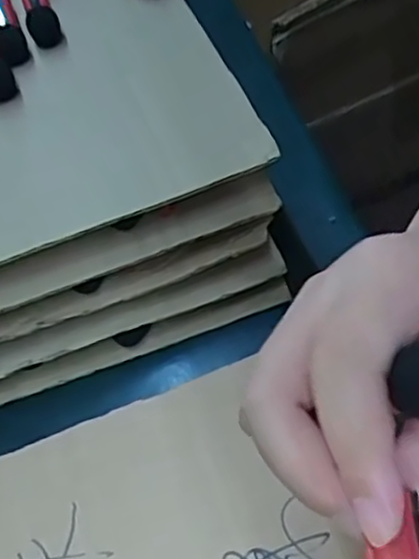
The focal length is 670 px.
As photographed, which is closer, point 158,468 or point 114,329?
point 158,468

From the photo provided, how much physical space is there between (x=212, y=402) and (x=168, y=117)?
17.1cm

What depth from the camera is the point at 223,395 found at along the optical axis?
35.3cm

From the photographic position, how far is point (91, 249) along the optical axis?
0.365 metres

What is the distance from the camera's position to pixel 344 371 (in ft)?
0.550

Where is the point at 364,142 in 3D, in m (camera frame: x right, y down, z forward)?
(0.200, -0.176, 0.876)

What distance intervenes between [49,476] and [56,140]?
0.639 ft

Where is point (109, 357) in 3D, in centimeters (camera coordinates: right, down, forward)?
(-5.9, 4.6, 40.2)

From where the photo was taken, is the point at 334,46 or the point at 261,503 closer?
the point at 261,503

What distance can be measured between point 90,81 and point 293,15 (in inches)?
12.52

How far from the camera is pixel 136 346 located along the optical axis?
1.321 ft

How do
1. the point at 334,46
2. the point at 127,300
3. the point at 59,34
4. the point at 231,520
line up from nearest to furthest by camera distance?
the point at 231,520, the point at 127,300, the point at 59,34, the point at 334,46

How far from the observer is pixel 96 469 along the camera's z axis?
34.1 centimetres

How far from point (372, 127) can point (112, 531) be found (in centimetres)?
67.0

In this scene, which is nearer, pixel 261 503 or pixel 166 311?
pixel 261 503

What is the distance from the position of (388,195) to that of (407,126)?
0.442ft

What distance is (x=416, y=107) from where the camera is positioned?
2.831 feet

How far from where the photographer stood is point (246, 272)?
1.305 feet

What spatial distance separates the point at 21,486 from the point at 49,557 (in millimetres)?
40

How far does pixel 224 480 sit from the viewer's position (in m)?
0.327

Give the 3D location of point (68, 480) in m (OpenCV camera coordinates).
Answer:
(-0.071, 0.102, 0.339)

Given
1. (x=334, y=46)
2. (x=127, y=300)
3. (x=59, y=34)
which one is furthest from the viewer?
(x=334, y=46)

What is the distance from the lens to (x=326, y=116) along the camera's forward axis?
0.808 metres
